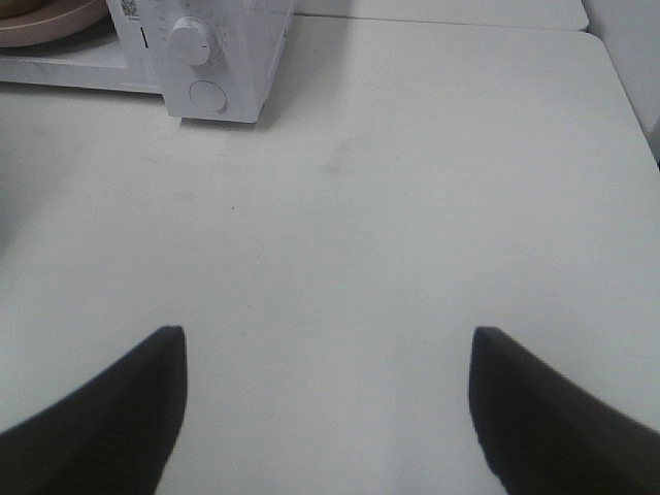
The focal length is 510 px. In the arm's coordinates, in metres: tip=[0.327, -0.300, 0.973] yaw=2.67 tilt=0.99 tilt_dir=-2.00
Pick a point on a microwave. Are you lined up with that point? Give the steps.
Microwave: pixel (204, 54)
Where the gripper would land if lowered vertically: below the picture
Gap right in the picture ≈ -0.111 m
Gap up in the picture ≈ 0.337 m
Picture right, in the arm's axes = (cos(yaw), sin(yaw)) = (cos(2.67), sin(2.67)) = (-0.891, 0.454)
Picture up, in the arm's axes = (-sin(yaw), cos(yaw)) = (-0.454, -0.891)
Move = gap right × picture right + gap up × picture up = -0.111 × (-0.891, 0.454) + 0.337 × (-0.454, -0.891) = (-0.054, -0.351) m
Target = tip + move = (0.327, -0.300) + (-0.054, -0.351) = (0.273, -0.651) m
Distance to move = √((-0.054)² + (-0.351)²) = 0.355 m
Lined up (within 0.02 m)? 0.355 ≥ 0.02, so no
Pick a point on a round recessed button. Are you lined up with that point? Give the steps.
Round recessed button: pixel (207, 95)
Where the gripper would land if lowered vertically: below the picture
Gap right in the picture ≈ -0.123 m
Gap up in the picture ≈ 0.351 m
Picture right, in the arm's axes = (cos(yaw), sin(yaw)) = (cos(2.67), sin(2.67)) = (-0.891, 0.454)
Picture up, in the arm's axes = (-sin(yaw), cos(yaw)) = (-0.454, -0.891)
Move = gap right × picture right + gap up × picture up = -0.123 × (-0.891, 0.454) + 0.351 × (-0.454, -0.891) = (-0.050, -0.369) m
Target = tip + move = (0.327, -0.300) + (-0.050, -0.369) = (0.277, -0.669) m
Distance to move = √((-0.050)² + (-0.369)²) = 0.372 m
Lined up (within 0.02 m)? 0.372 ≥ 0.02, so no
